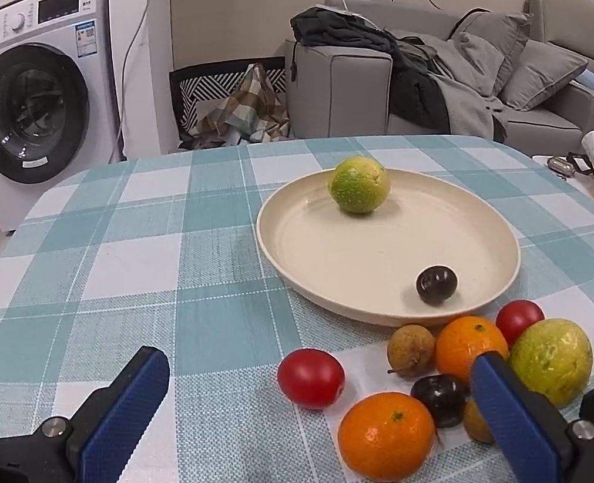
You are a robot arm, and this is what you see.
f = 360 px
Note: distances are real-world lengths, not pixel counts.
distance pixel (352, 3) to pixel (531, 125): 93.6cm
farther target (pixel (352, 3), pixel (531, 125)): pixel (352, 3)
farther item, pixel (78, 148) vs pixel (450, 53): pixel (450, 53)
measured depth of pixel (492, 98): 113.1cm
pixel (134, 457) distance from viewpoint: 13.8cm
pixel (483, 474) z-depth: 12.6cm
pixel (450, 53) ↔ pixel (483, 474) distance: 138.9cm
